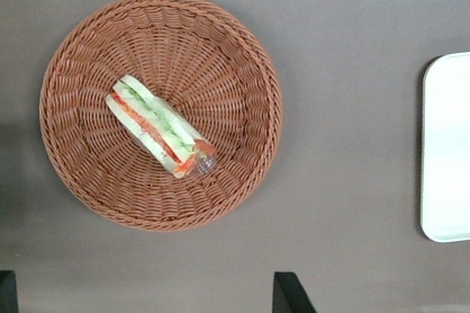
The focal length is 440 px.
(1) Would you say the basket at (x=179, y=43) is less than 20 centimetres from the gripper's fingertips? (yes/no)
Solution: No.
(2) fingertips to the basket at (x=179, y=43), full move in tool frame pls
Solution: Right 1.3 centimetres, up 10.6 centimetres and forward 40.3 centimetres.
